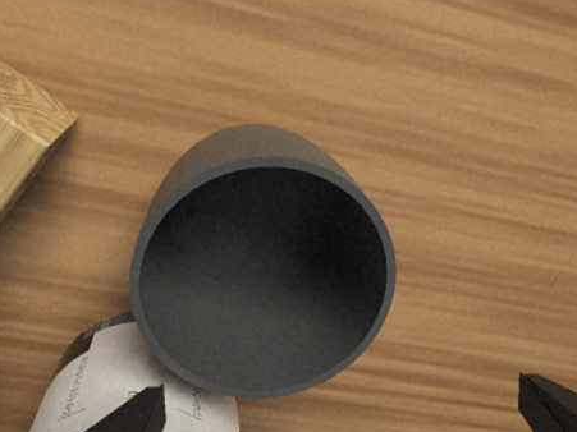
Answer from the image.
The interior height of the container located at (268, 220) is 0.053 metres.
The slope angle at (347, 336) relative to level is 90°.
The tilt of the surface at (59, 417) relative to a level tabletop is 90°.
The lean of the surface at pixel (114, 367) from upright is 0°.
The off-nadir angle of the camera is 22°.
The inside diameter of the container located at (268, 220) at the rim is 0.064 metres.
